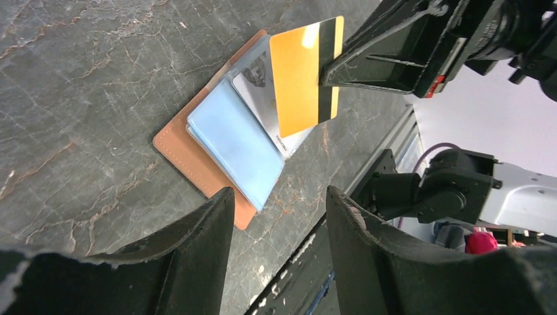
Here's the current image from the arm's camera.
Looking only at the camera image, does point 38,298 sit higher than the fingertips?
no
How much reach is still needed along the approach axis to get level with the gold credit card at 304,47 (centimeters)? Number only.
9.3
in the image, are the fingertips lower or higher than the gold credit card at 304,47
lower
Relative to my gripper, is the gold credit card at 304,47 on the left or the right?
right
